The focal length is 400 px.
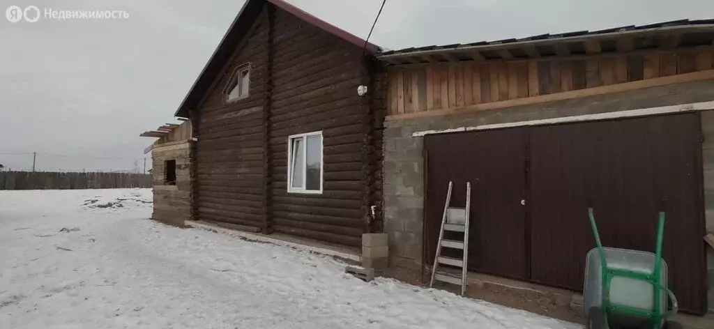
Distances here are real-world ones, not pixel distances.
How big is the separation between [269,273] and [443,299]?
3.03 metres

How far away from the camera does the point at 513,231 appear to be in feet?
18.4

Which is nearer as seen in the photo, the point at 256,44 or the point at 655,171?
the point at 655,171

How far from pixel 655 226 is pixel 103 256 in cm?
966

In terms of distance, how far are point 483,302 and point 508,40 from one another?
135 inches

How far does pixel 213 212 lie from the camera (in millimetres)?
12500

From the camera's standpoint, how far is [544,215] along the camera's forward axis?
5.33 m

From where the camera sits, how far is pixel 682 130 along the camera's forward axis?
436 cm

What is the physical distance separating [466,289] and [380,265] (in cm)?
168

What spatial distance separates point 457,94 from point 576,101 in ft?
5.91

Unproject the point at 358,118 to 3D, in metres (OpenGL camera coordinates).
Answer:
(0.02, 0.91, -7.89)

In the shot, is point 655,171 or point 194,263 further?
point 194,263

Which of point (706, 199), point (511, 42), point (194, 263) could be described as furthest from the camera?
point (194, 263)

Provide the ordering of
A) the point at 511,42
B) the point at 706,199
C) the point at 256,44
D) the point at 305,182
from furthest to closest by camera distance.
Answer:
the point at 256,44 > the point at 305,182 > the point at 511,42 > the point at 706,199

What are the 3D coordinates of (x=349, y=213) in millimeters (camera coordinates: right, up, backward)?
(-150, -1008, -8117)

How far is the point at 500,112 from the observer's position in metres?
5.84

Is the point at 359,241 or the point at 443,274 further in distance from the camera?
the point at 359,241

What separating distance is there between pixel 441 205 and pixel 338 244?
2.81 meters

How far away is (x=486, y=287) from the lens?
563 centimetres

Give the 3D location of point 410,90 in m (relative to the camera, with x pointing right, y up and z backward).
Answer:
(0.96, 1.32, -7.11)

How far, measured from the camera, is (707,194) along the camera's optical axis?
4.21 meters

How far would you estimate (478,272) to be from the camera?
5973 mm

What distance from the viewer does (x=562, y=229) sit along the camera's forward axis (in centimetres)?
517
